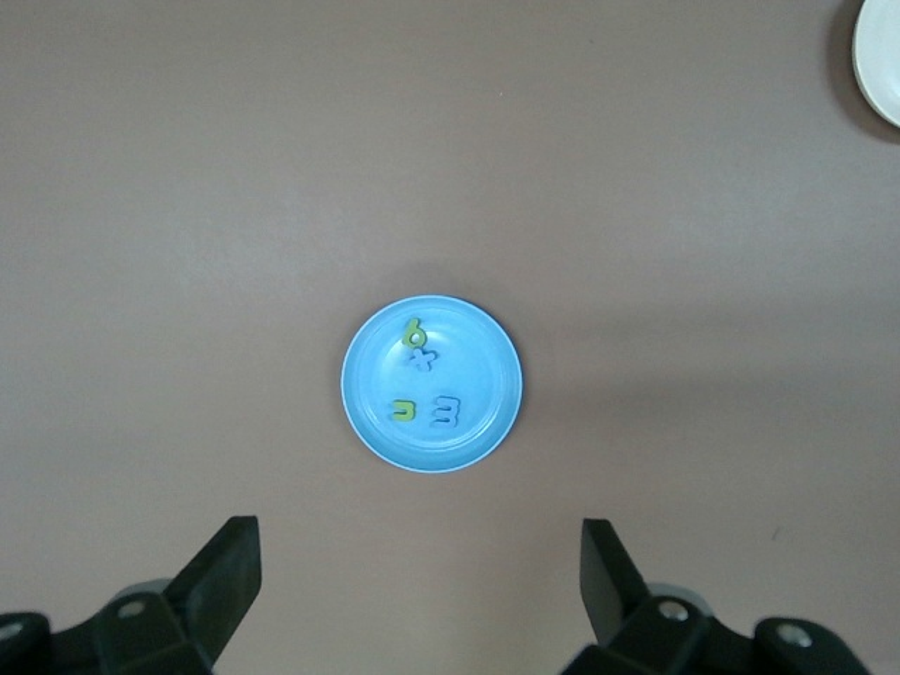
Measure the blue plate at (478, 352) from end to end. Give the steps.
True size ≈ 20.1 cm
Endpoints: (341, 384), (522, 384)
Size in pixels = 522 - 341 = 181 px
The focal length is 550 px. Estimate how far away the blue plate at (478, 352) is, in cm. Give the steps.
Distance = focal length * true size / size in pixels = 550 * 20.1 / 181 = 61.1 cm
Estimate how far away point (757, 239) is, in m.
0.604
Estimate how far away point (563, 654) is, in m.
0.665
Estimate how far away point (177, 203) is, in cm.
60.4
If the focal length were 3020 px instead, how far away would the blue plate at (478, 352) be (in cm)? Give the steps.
Distance = focal length * true size / size in pixels = 3020 * 20.1 / 181 = 335.4 cm
